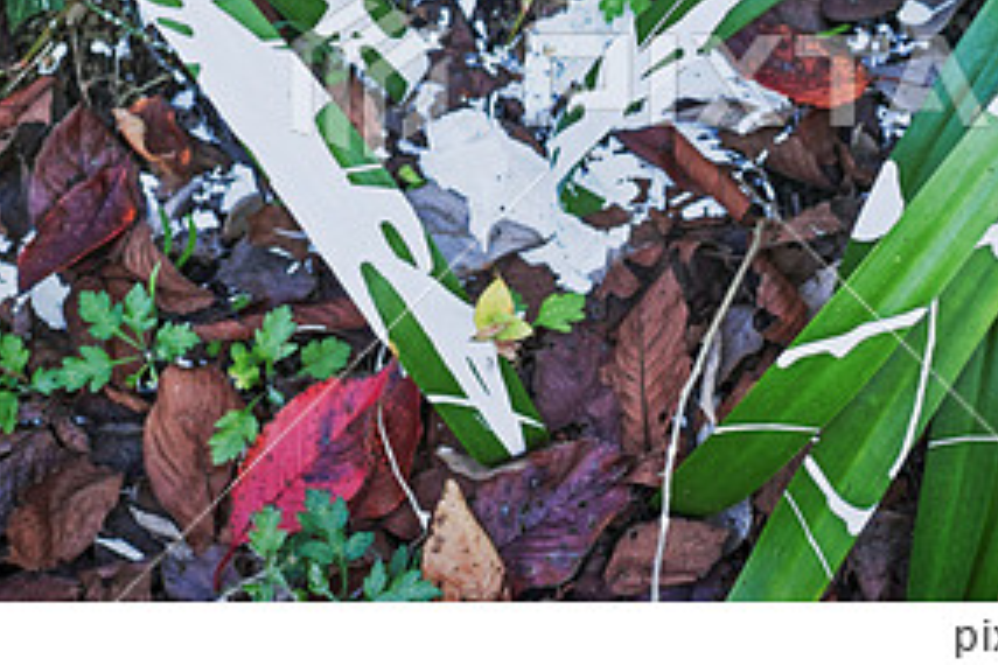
[INFO] width of the red leaf seen at x=330, y=449: 5.6 cm
[INFO] the brown dead leaf seen at x=649, y=365 grasp width: 3.2 cm
[INFO] depth to the red leaf seen at x=330, y=449: 71.7 cm
